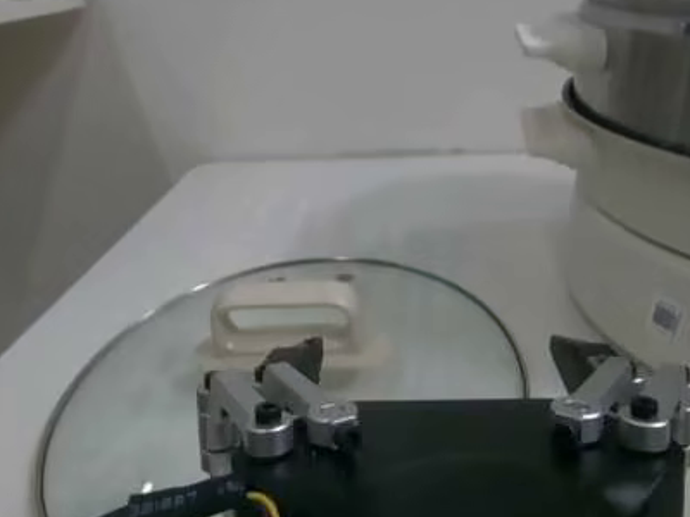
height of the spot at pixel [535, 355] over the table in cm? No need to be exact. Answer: 0cm
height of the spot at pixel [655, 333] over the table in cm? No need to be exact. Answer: 4cm
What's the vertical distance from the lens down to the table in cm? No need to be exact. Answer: 26cm
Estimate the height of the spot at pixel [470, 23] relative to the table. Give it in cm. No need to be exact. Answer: 15cm
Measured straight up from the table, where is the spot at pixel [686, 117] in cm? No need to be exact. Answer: 17cm
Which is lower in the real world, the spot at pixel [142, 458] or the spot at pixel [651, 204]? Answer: The spot at pixel [142, 458]
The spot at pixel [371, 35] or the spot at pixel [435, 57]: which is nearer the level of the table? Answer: The spot at pixel [435, 57]
